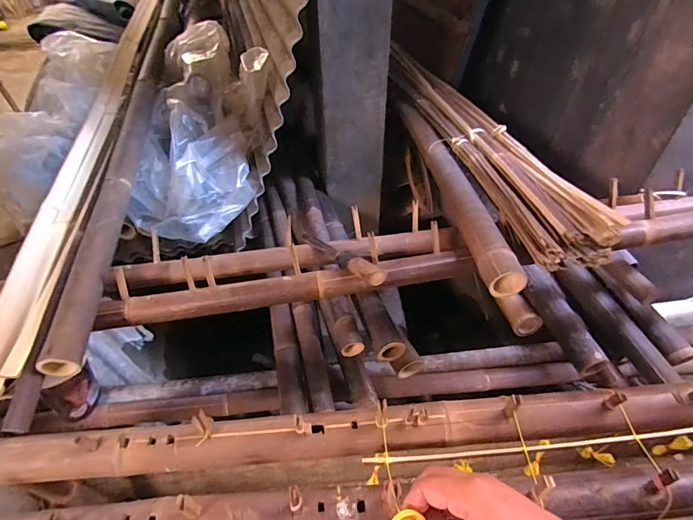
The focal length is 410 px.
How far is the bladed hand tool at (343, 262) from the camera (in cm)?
93.1
